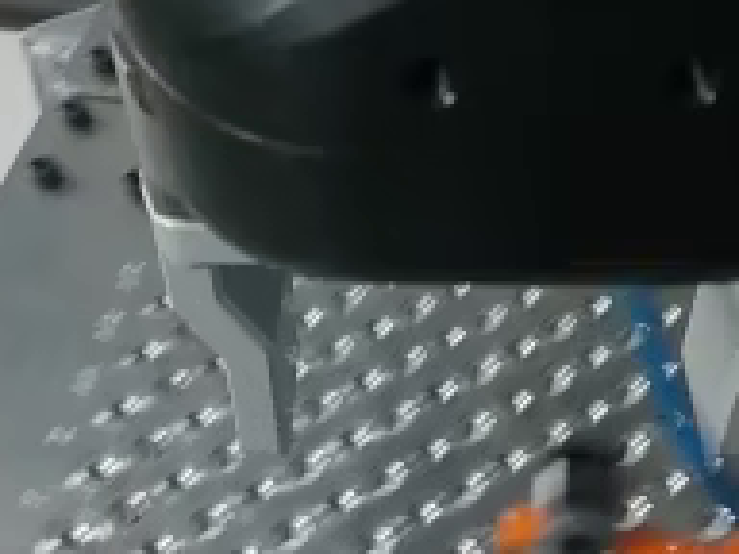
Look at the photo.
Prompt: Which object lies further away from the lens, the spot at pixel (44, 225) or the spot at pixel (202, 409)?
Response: The spot at pixel (44, 225).

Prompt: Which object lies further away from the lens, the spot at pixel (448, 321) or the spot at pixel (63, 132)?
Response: The spot at pixel (63, 132).

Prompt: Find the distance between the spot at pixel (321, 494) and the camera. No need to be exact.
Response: About 28 cm.

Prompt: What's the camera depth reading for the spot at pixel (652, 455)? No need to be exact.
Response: About 29 cm.

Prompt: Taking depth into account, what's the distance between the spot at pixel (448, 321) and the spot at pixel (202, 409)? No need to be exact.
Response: About 7 cm.

